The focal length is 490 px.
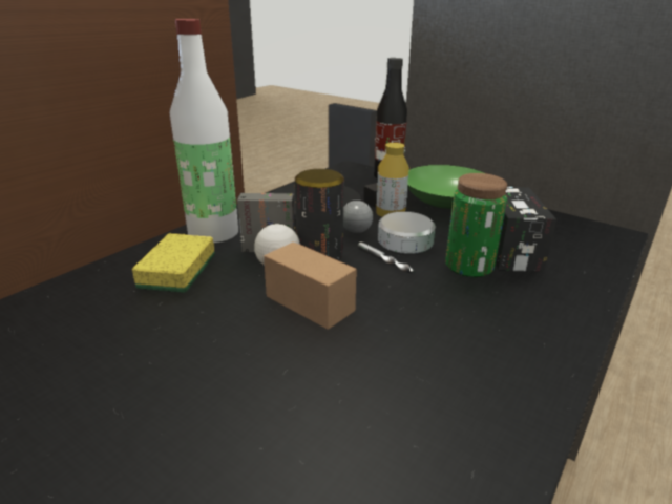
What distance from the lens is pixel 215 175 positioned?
2.283 feet

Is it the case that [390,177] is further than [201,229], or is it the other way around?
[390,177]

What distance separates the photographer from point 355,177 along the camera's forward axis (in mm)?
1002

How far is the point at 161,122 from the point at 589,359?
98.4 cm

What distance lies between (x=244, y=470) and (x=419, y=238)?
41.0cm

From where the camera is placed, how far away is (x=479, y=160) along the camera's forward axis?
1208 millimetres

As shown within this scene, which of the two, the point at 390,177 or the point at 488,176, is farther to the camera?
the point at 390,177

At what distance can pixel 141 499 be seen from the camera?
371 mm

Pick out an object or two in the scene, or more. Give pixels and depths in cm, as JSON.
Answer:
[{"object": "can", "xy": [320, 211], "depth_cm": 63.6}, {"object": "box", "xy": [524, 232], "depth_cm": 64.2}, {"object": "bottle", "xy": [202, 143], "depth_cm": 66.8}]

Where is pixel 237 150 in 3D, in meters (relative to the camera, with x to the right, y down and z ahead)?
(-0.262, -0.273, 1.318)

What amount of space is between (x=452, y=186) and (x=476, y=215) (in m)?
0.345

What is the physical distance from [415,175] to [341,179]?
1.067ft

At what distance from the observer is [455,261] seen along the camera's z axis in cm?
65.1

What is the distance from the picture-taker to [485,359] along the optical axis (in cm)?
50.7

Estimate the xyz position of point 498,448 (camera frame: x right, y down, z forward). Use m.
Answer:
(0.138, 0.167, 0.407)

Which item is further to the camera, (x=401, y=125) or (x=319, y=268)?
(x=401, y=125)

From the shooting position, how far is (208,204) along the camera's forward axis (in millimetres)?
710

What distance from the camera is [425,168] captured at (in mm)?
944
